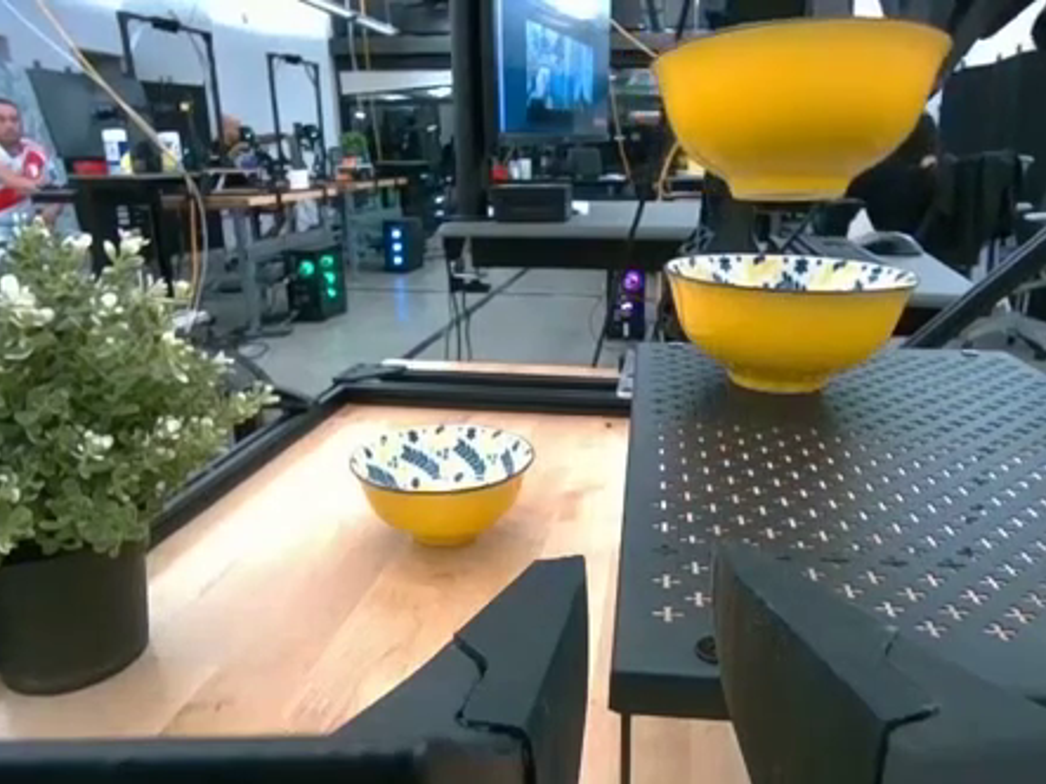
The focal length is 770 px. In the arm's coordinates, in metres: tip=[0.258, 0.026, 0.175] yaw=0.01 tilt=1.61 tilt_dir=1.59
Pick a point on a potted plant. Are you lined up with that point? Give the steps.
Potted plant: pixel (22, 412)
Spot straight below the gripper: below the picture
Error right in the picture ≈ -0.221 m
Error up in the picture ≈ 0.178 m
Picture right, in the arm's axes = (cos(yaw), sin(yaw)) = (cos(0.01), sin(0.01)) = (1.000, 0.010)
Picture up, in the arm's axes = (-sin(yaw), cos(yaw)) = (-0.010, 1.000)
Move = error right · picture right + error up · picture up = -0.221 · (1.000, 0.010) + 0.178 · (-0.010, 1.000) = (-0.223, 0.176) m
New position = tip + move = (0.258, 0.026) + (-0.223, 0.176) = (0.035, 0.202) m
Length of the move = √((-0.223)² + 0.176²) = 0.284 m
Lined up (within 0.02 m)? 0.284 ≥ 0.02, so no
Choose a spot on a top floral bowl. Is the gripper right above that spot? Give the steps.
Top floral bowl: pixel (787, 317)
Spot straight below the gripper: below the picture
Error right in the picture ≈ 0.089 m
Error up in the picture ≈ 0.258 m
Picture right, in the arm's axes = (cos(yaw), sin(yaw)) = (cos(0.01), sin(0.01)) = (1.000, 0.010)
Picture up, in the arm's axes = (-sin(yaw), cos(yaw)) = (-0.010, 1.000)
Move = error right · picture right + error up · picture up = 0.089 · (1.000, 0.010) + 0.258 · (-0.010, 1.000) = (0.086, 0.259) m
New position = tip + move = (0.258, 0.026) + (0.086, 0.259) = (0.344, 0.285) m
Length of the move = √(0.086² + 0.259²) = 0.273 m
Lined up (within 0.02 m)? 0.273 ≥ 0.02, so no
